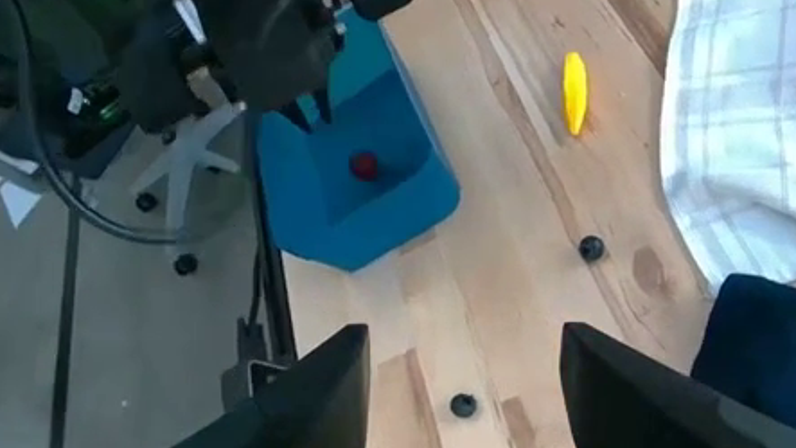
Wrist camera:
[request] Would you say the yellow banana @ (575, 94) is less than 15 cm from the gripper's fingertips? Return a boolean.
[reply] false
